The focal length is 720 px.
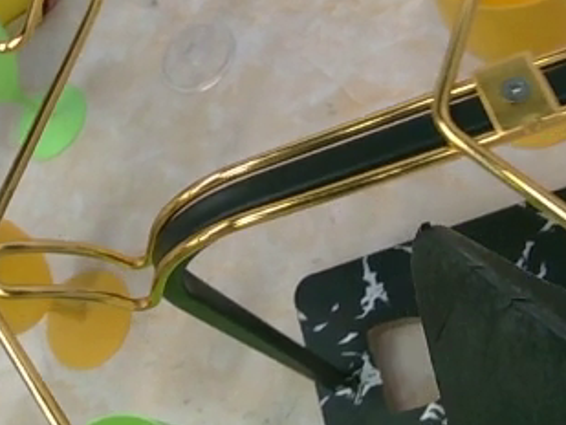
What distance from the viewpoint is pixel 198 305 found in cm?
26.3

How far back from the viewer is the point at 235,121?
0.56 meters

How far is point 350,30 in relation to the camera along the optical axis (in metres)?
0.55

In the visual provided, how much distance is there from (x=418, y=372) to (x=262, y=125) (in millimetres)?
211

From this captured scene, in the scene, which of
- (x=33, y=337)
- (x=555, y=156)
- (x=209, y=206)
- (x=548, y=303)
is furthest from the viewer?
(x=33, y=337)

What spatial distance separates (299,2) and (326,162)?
403mm

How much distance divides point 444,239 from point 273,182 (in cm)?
7.8

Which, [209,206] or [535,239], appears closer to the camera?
[209,206]

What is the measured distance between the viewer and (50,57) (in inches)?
25.76

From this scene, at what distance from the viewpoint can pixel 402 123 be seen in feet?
0.64

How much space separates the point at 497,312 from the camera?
0.11m

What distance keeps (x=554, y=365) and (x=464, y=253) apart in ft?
0.11

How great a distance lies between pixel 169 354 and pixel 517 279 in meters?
0.42

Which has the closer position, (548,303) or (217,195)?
(548,303)

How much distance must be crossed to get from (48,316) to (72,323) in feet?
0.08

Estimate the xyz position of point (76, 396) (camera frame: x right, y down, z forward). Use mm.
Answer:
(-150, 132, 522)

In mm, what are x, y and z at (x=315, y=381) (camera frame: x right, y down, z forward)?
(18, 96, 428)

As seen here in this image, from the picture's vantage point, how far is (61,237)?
576mm

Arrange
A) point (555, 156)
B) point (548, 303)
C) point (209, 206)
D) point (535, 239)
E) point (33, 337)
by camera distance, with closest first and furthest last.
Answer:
point (548, 303) → point (209, 206) → point (535, 239) → point (555, 156) → point (33, 337)

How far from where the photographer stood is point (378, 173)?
7.78 inches

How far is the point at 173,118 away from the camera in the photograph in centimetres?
57.9

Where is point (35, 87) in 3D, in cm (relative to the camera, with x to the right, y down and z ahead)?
(-23.1, -11.7, 64.6)
